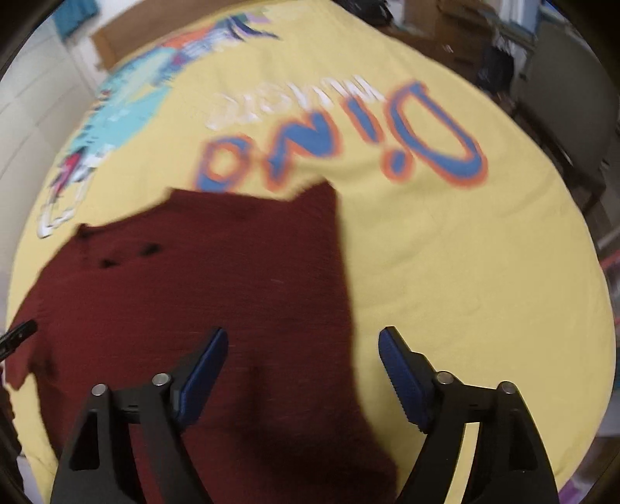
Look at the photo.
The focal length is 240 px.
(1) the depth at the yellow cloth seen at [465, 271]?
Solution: 16.7 centimetres
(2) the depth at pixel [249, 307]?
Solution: 16.7 centimetres
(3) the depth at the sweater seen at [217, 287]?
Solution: 17.6 centimetres
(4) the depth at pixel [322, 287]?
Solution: 16.5 centimetres
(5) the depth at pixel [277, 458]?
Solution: 12.2 centimetres
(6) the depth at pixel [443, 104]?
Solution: 26.4 centimetres
